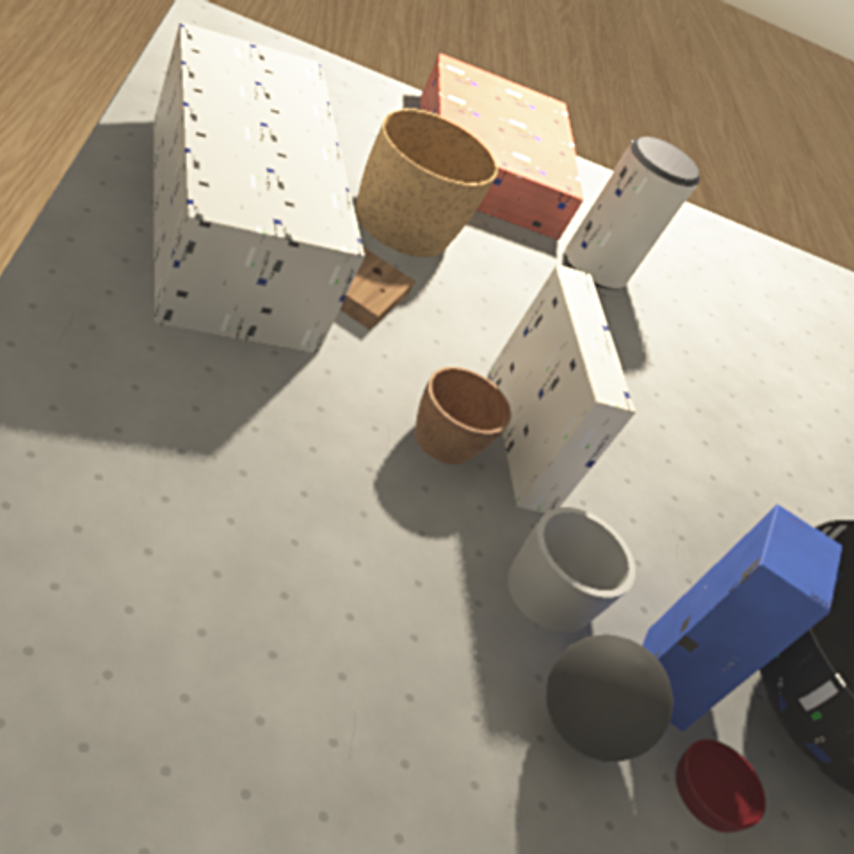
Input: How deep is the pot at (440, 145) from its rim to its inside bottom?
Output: About 7.6 centimetres.
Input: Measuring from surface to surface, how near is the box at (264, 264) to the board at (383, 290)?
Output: About 0.6 centimetres.
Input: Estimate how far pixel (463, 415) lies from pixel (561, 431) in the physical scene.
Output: About 8.5 centimetres.
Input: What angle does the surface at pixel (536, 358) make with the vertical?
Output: About 0 degrees.
